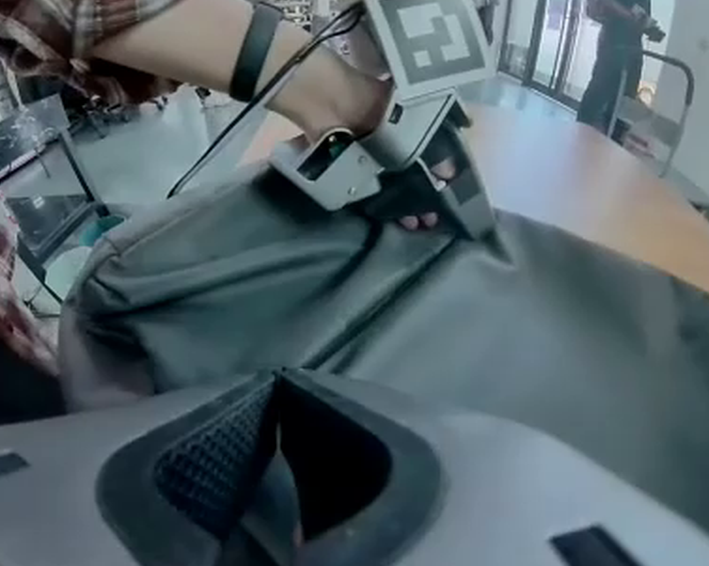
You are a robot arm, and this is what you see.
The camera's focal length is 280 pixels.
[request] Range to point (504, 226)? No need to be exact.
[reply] Approx. 9 inches.
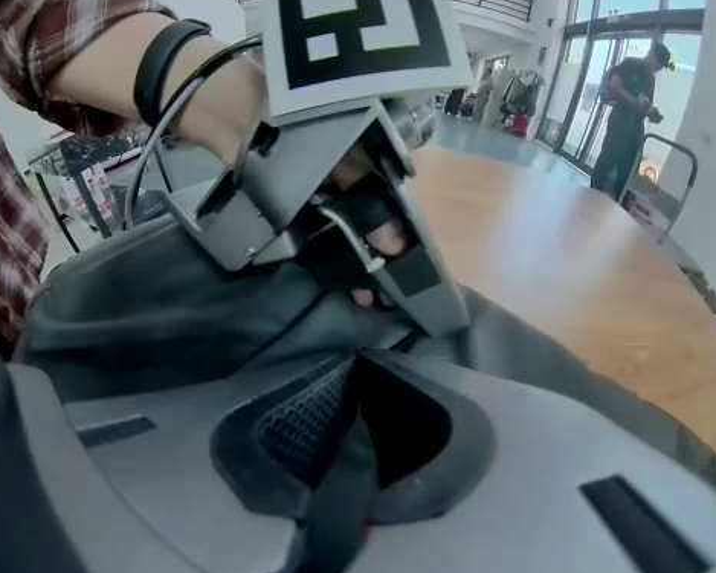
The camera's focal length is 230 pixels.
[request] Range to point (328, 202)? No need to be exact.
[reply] Approx. 5 inches.
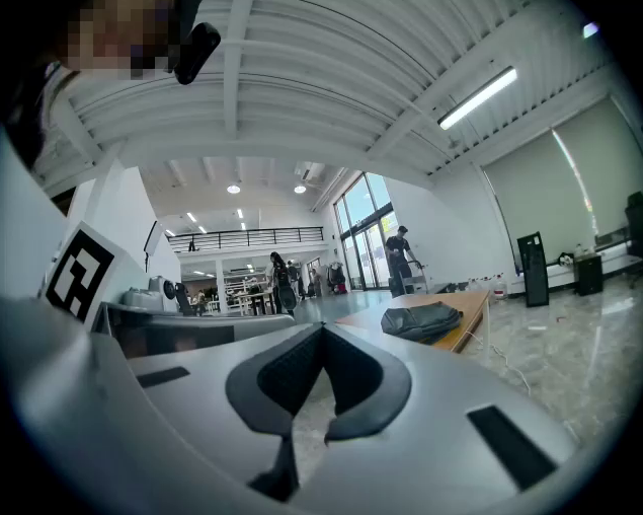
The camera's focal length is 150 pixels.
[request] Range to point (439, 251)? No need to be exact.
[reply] Approx. 118 inches.
